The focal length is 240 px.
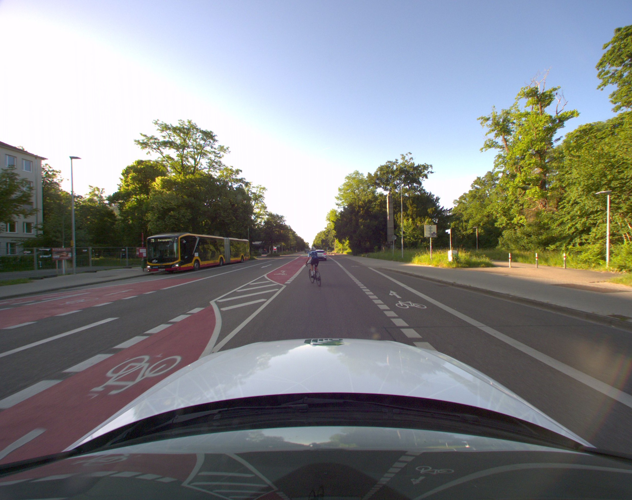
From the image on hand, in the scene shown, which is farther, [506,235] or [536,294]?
[506,235]

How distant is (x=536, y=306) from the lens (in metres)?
6.52

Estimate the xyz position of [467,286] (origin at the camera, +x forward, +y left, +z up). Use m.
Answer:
(9.37, -5.83, -1.50)

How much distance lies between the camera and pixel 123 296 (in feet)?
28.4

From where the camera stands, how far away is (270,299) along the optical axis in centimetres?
730

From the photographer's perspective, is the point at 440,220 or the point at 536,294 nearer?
the point at 536,294

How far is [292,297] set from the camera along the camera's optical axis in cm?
776

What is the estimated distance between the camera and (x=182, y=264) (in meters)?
18.3

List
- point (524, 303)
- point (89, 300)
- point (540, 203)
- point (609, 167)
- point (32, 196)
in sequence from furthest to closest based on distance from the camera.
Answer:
point (540, 203) → point (609, 167) → point (32, 196) → point (89, 300) → point (524, 303)

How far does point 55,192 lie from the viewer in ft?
151

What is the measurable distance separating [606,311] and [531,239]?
27569 millimetres

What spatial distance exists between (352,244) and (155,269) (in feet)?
119

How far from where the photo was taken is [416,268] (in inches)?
669

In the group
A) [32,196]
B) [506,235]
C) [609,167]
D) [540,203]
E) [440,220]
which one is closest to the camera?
[32,196]

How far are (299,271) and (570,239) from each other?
69.9 ft

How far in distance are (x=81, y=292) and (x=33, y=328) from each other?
6638 mm

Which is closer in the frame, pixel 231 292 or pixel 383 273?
pixel 231 292

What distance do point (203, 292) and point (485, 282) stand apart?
1120 cm

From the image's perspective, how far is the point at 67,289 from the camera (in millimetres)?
11561

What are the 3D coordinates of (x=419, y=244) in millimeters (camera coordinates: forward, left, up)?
(39230, -16472, 732)

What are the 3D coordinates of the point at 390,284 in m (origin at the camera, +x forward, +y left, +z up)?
(10.47, -3.11, -1.58)

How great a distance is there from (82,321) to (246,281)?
638cm

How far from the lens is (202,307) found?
6264mm
